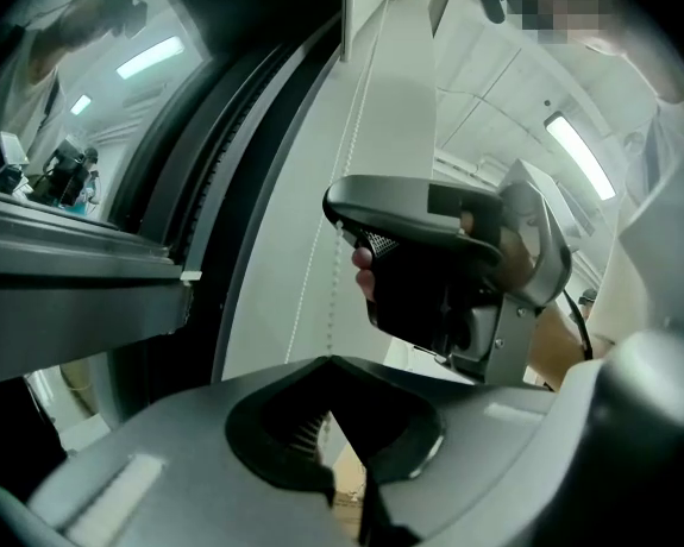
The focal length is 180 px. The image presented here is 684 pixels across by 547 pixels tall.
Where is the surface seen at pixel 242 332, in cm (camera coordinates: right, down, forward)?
(-14.4, 8.6, 23.1)

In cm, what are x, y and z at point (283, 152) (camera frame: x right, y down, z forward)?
(-8.4, -17.9, 22.7)

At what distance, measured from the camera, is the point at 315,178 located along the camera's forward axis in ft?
0.791

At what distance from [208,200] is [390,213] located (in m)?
0.198

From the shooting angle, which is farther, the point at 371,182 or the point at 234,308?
the point at 234,308

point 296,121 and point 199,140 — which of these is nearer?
point 199,140

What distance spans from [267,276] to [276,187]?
13.2 centimetres

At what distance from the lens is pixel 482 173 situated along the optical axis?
1.464 m

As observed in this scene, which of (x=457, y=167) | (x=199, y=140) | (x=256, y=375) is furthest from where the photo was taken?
(x=457, y=167)

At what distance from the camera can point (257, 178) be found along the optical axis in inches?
8.13

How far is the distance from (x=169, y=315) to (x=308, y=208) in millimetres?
232

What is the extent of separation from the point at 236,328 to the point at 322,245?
17.5 centimetres

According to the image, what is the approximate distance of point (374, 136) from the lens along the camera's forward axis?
0.245 m

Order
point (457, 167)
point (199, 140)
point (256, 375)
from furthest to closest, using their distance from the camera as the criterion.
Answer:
point (457, 167), point (199, 140), point (256, 375)

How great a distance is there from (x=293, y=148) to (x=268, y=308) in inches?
9.81

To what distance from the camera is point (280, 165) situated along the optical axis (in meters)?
0.231

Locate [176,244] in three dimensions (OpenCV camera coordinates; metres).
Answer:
(-0.187, -0.033, 0.156)

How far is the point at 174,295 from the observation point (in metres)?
0.166

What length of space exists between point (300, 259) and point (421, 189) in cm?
18.3

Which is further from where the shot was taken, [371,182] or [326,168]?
[326,168]

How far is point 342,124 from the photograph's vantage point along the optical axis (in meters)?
0.245

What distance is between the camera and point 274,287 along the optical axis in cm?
23.6

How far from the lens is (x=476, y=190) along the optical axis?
0.284 ft
